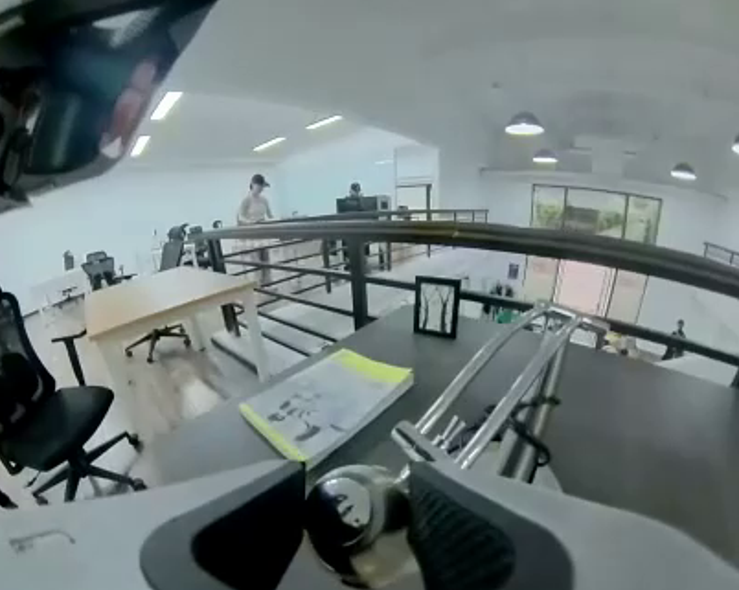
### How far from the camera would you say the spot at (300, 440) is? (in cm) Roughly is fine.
35cm.

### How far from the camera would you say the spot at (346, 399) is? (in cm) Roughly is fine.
43cm.

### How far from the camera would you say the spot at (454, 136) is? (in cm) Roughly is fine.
467cm.

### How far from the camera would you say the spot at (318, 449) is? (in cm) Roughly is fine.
34cm.

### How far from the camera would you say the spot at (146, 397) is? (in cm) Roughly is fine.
159cm.

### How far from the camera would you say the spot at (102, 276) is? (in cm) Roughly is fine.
296cm.

